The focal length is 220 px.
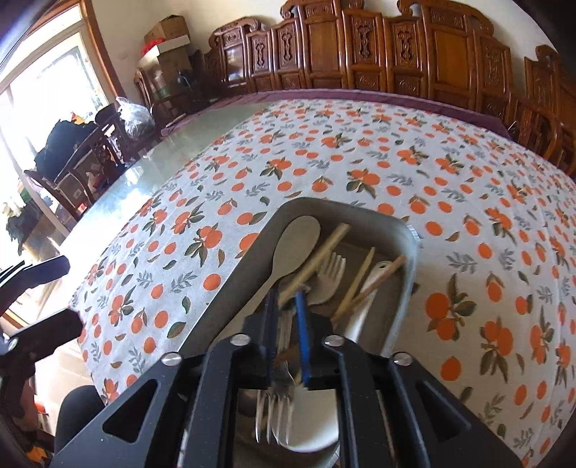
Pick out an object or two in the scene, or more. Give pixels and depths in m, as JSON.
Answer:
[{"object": "metal fork", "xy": [273, 414], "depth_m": 0.123}, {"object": "metal tray", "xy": [360, 212], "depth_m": 0.178}, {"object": "cream fork", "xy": [330, 273], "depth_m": 0.189}, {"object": "cream spoon", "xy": [298, 241], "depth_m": 0.202}]

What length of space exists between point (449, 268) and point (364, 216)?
107mm

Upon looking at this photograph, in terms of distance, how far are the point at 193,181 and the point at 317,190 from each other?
0.803 ft

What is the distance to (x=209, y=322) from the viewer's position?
150 millimetres

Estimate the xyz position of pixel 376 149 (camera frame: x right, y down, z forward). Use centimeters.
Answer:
(15.0, -15.6, 32.5)

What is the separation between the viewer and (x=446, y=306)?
0.16 meters

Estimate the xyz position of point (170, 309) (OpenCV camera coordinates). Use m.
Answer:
(-0.132, 0.075, 0.218)

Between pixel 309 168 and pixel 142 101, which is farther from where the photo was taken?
pixel 142 101

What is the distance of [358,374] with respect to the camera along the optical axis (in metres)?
0.06

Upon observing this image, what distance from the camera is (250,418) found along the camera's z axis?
0.14 meters

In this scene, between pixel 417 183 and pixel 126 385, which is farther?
pixel 417 183

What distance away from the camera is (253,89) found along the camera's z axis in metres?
1.30

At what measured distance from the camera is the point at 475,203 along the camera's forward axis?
8.46 inches

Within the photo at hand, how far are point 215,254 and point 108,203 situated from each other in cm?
49.4

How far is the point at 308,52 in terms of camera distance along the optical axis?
0.95 meters

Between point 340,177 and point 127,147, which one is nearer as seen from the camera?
point 340,177

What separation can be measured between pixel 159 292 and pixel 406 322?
0.882 feet

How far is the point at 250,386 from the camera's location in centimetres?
6.7
